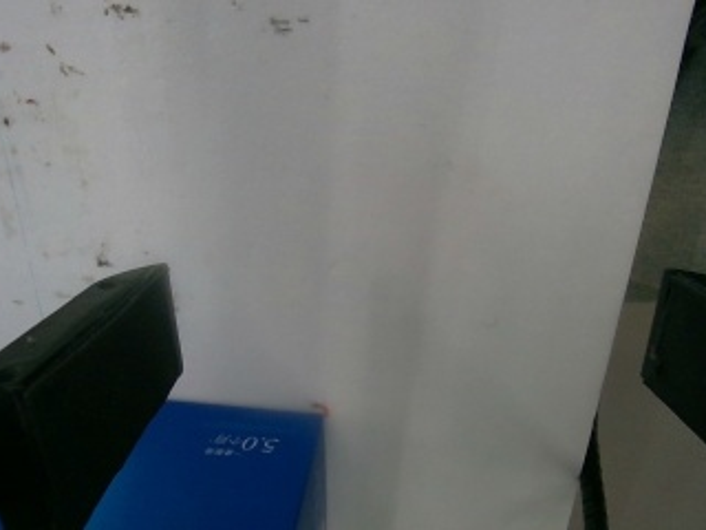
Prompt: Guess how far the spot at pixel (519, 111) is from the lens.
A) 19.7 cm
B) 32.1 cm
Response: A)

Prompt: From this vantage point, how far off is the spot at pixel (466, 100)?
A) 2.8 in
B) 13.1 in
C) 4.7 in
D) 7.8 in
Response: D)

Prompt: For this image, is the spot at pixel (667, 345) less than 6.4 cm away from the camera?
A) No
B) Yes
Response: A)

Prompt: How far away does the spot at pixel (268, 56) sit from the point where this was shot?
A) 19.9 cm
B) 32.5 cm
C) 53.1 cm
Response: A)

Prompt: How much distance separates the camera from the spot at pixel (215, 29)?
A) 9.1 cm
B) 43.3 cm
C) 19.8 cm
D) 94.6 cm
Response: C)

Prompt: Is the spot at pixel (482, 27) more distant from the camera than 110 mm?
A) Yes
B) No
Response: A)

